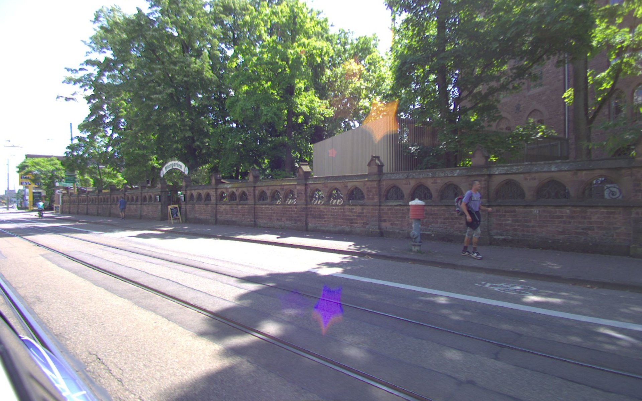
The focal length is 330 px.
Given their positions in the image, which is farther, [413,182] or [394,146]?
[394,146]

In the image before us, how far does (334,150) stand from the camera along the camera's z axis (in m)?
17.3

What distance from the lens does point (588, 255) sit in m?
7.75

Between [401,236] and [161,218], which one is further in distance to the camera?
[161,218]

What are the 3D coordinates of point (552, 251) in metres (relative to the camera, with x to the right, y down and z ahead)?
(5.93, 1.26, 8.36)

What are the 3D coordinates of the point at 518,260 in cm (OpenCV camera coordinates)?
(470, 137, 776)

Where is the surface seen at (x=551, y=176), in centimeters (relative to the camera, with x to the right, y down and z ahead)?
(598, -55, 848)

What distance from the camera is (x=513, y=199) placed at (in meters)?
9.26

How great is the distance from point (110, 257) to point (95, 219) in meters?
25.0

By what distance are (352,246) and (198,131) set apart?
785 inches

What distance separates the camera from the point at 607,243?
7.78 metres

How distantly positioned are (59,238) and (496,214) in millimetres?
16610

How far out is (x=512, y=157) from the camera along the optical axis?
38.3 feet

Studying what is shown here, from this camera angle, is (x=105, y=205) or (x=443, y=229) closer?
(x=443, y=229)

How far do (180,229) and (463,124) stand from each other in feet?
46.6

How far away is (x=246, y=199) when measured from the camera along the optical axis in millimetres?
17033

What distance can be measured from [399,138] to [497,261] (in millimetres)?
6940

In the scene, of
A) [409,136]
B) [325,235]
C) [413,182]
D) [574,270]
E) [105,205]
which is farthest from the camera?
[105,205]

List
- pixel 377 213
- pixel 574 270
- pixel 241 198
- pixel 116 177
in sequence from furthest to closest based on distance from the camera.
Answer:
1. pixel 116 177
2. pixel 241 198
3. pixel 377 213
4. pixel 574 270

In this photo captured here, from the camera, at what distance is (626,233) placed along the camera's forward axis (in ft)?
24.7

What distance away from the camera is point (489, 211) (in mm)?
8018

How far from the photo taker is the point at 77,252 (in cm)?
990

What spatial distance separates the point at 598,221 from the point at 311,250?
7.33 meters
